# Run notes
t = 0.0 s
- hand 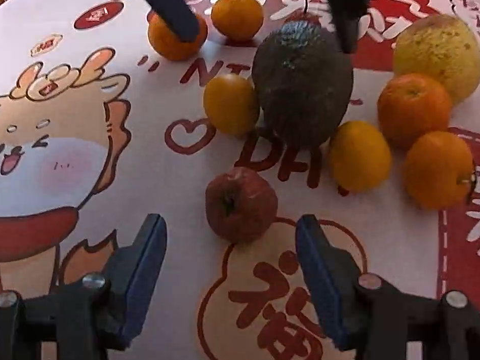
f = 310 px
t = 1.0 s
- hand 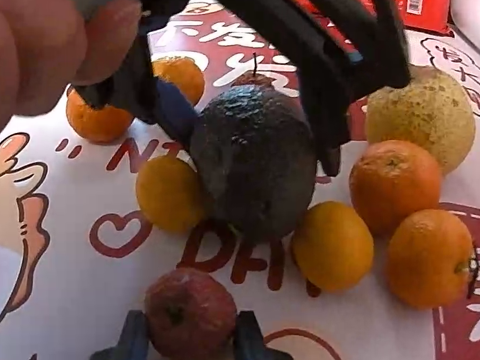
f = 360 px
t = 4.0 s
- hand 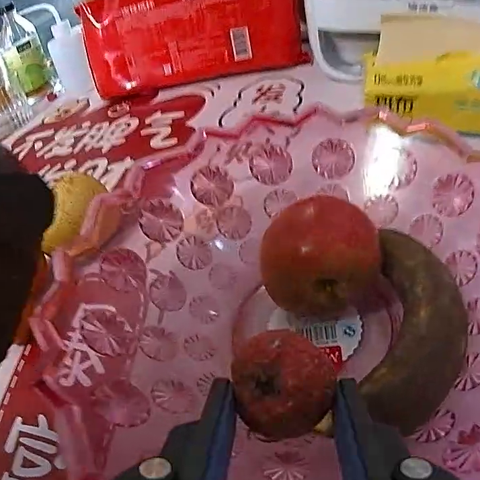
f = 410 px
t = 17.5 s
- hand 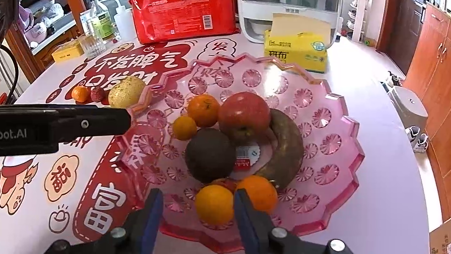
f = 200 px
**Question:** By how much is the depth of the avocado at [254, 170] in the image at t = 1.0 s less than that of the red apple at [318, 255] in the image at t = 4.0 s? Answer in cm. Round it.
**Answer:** 7 cm

